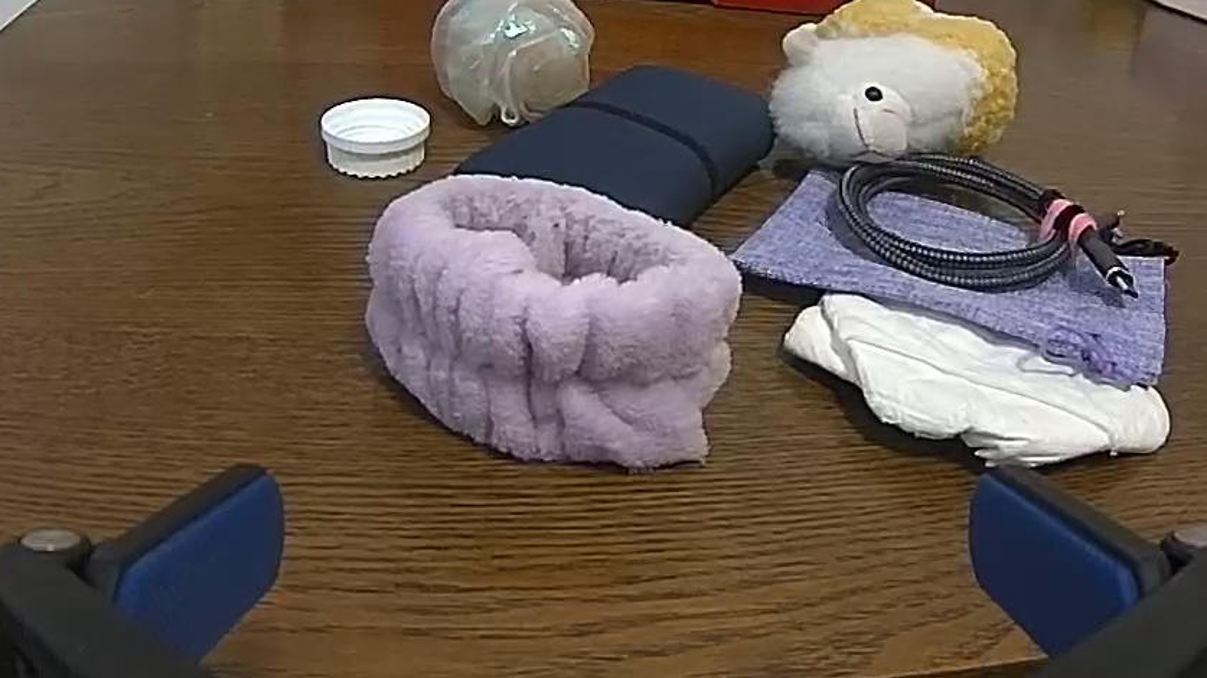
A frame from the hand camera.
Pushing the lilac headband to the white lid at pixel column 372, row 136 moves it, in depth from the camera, farther
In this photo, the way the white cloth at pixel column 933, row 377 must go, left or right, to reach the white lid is left.
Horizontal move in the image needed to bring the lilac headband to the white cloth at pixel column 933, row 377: right.
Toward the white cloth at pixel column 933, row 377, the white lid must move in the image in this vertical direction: down.
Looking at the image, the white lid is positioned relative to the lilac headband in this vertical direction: up.
